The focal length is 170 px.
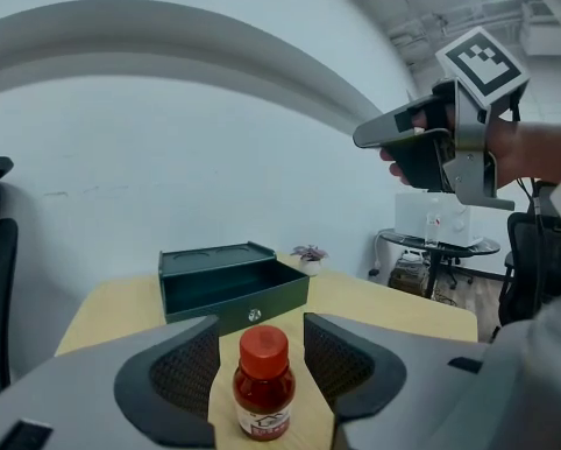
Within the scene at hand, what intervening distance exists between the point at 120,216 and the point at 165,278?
26.2cm

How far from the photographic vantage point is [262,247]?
1.445ft

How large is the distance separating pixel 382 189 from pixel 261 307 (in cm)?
138.9

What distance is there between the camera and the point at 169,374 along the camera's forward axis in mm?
54

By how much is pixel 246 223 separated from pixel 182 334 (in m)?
0.516

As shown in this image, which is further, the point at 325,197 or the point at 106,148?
the point at 325,197

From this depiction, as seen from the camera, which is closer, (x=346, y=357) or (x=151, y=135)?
(x=346, y=357)

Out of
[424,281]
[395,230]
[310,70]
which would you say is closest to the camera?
[310,70]

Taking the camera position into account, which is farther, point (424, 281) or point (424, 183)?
point (424, 281)

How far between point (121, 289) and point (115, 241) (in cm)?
12.9

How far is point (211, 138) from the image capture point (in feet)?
1.603

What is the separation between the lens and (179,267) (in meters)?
0.298

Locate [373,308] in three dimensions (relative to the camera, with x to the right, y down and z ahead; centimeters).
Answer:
(18.2, 16.0, 30.7)

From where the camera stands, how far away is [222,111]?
19.82 inches

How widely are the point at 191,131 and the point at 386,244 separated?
158.8cm

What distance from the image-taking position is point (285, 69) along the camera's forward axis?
0.597 meters

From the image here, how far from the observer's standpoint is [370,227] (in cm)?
117.8

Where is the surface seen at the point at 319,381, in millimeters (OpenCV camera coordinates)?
(27, 100, 90)

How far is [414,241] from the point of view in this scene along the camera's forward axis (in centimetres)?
83.0

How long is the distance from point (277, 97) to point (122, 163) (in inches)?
24.17

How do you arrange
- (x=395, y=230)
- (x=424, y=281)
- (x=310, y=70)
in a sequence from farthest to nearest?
(x=424, y=281) → (x=395, y=230) → (x=310, y=70)

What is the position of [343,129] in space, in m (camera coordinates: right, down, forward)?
(0.372, -0.544, 0.927)

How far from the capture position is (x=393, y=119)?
6.05 inches
